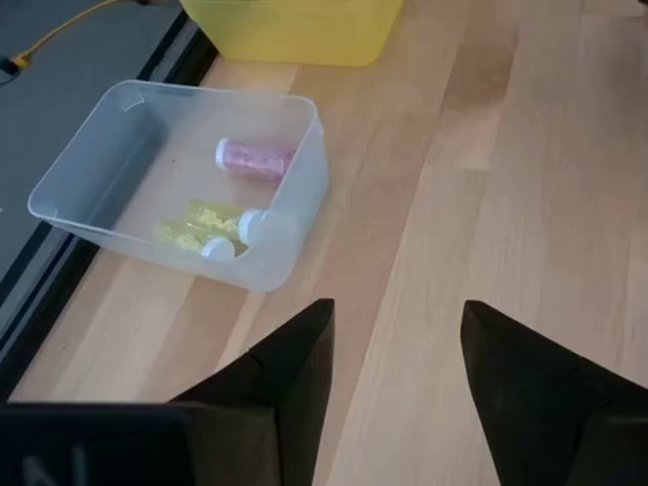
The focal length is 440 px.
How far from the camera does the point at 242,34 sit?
411 mm

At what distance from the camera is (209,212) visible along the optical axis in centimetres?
35.2

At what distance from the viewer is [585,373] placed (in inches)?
2.56

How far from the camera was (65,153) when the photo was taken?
334mm

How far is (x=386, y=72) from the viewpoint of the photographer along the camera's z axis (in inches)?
15.18

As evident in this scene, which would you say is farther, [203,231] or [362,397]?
[203,231]

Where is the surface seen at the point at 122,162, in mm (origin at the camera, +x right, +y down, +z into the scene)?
(-167, -67, 378)

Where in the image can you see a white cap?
(220, 250)

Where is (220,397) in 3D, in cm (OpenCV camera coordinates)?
(-1.4, 2.2, 6.2)

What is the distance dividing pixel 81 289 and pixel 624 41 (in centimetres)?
47.6

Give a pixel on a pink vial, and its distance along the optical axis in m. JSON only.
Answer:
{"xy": [255, 159], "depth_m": 0.348}

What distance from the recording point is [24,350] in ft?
1.098

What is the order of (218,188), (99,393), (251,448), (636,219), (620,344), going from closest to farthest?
(251,448), (620,344), (636,219), (99,393), (218,188)

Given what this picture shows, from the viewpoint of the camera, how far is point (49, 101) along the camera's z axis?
2.364 metres

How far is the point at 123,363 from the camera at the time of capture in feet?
1.033

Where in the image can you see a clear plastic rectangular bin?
[85,203]

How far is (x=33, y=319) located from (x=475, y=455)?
32.2 cm

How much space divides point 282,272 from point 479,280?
0.430 ft

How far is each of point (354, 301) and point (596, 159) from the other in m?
0.195

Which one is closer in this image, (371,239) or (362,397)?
(362,397)
